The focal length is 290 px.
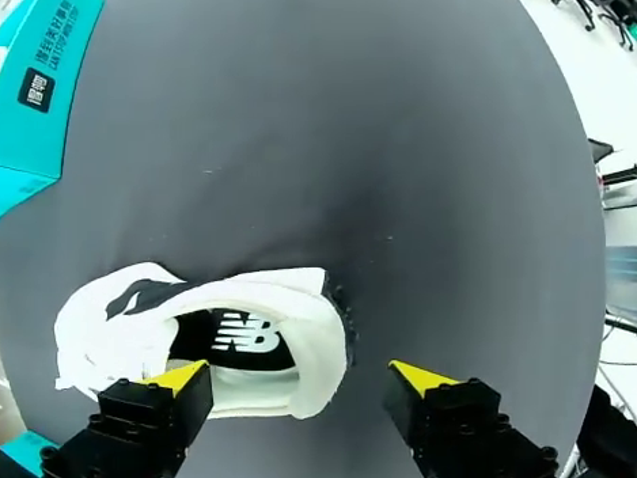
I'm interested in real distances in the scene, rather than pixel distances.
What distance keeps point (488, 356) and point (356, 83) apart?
28.1cm

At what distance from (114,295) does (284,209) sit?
6.29 inches

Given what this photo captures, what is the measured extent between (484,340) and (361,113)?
0.761ft

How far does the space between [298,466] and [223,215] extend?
0.257 m

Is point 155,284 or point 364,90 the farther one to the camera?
point 364,90

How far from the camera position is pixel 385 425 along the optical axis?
0.727 feet

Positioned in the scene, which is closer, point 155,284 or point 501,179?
point 155,284

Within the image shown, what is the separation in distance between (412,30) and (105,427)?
36.8 cm

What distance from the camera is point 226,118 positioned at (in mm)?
238

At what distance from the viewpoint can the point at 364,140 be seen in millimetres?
232

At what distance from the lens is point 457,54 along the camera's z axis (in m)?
0.233

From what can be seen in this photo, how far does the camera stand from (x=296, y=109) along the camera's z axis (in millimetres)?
235

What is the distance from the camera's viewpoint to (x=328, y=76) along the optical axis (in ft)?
0.774

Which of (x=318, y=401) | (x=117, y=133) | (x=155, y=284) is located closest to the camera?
(x=318, y=401)

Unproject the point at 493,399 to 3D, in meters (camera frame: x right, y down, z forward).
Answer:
(0.054, 0.047, 0.064)

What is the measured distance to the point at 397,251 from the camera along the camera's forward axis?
228 millimetres

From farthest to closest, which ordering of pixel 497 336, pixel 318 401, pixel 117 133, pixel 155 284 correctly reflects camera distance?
pixel 117 133
pixel 497 336
pixel 155 284
pixel 318 401

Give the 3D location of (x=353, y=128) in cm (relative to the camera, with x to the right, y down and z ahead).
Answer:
(3.1, -9.5, 23.3)

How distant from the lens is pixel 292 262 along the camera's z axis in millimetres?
230

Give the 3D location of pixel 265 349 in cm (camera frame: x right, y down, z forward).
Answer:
(-3.6, 7.6, 18.4)

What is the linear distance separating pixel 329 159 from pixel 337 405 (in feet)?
0.700

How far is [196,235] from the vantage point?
234 millimetres

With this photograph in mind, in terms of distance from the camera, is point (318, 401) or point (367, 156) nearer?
point (318, 401)
